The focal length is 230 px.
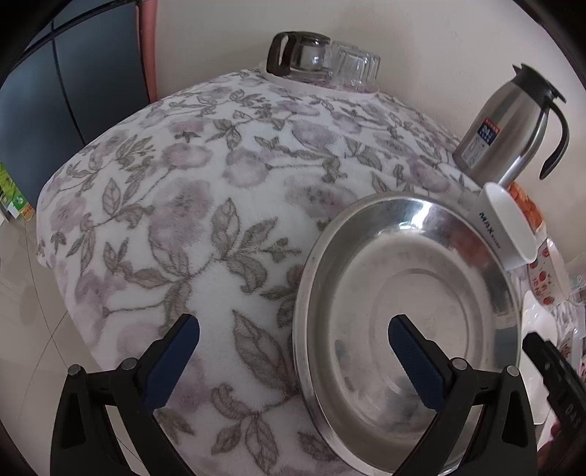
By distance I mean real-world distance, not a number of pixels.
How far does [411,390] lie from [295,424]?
0.090 meters

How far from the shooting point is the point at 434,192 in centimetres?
23.7

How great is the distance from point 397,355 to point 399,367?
0.205 ft

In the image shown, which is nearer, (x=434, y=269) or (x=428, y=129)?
(x=434, y=269)

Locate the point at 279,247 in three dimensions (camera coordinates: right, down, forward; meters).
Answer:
(-0.010, -0.003, 0.172)

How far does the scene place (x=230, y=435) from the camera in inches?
4.02

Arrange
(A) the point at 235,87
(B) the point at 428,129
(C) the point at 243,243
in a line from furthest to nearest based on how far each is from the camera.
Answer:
(B) the point at 428,129 > (A) the point at 235,87 > (C) the point at 243,243

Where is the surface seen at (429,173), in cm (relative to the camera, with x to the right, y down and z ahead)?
(17.8, -10.2, 23.9)

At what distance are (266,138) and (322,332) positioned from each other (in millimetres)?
217

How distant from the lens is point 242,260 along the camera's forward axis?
0.534ft

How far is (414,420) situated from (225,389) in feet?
0.466

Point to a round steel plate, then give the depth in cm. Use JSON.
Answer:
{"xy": [421, 293], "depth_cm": 17.0}

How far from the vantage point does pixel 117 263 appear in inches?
5.67

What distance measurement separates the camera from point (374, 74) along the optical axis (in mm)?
359

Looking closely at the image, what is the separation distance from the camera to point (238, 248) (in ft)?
0.549

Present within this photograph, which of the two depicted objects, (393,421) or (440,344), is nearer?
(393,421)

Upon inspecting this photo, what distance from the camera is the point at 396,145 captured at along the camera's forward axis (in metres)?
0.284

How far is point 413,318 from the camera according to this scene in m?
0.158
